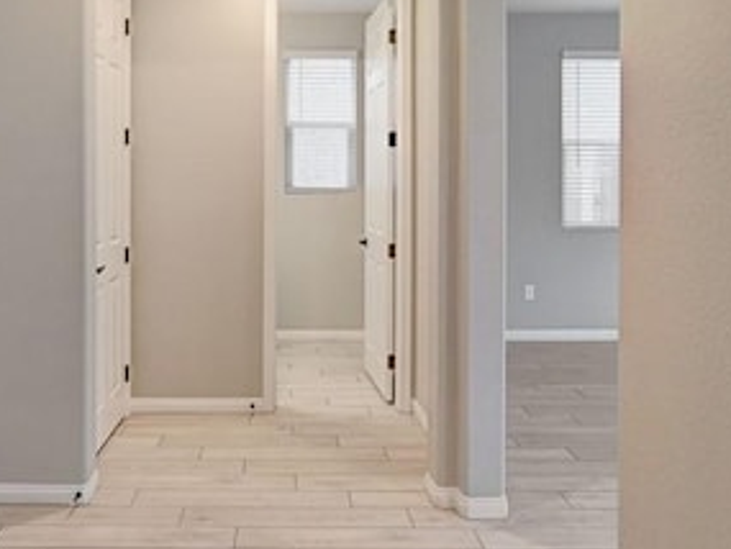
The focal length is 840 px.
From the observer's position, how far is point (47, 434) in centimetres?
321

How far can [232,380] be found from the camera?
14.8 ft

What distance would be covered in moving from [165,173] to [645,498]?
327cm

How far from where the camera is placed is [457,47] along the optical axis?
3177 millimetres

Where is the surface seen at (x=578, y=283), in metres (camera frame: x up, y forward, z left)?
(-0.04, 7.02, -1.69)

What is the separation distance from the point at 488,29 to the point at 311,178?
3609mm

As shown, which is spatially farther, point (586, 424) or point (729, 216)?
point (586, 424)

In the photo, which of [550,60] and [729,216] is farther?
[550,60]

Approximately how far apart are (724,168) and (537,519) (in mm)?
2235

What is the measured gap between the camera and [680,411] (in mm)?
1520

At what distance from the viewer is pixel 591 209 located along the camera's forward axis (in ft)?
22.9

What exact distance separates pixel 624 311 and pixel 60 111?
2.26 m

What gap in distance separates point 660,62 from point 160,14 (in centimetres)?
331

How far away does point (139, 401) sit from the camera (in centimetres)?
445

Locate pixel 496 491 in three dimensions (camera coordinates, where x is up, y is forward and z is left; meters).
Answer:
(-0.79, 3.29, -0.47)

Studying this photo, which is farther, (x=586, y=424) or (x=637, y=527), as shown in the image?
(x=586, y=424)

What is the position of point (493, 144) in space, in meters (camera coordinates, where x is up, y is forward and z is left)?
(0.48, 3.11, -0.46)

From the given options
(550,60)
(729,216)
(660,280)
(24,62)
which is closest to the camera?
(729,216)

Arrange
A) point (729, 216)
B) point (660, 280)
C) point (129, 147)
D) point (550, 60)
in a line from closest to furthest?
point (729, 216)
point (660, 280)
point (129, 147)
point (550, 60)

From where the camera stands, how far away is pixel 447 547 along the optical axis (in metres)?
3.01

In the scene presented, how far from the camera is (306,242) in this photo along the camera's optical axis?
21.6ft

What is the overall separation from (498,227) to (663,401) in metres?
1.64

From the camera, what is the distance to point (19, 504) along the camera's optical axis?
10.5ft
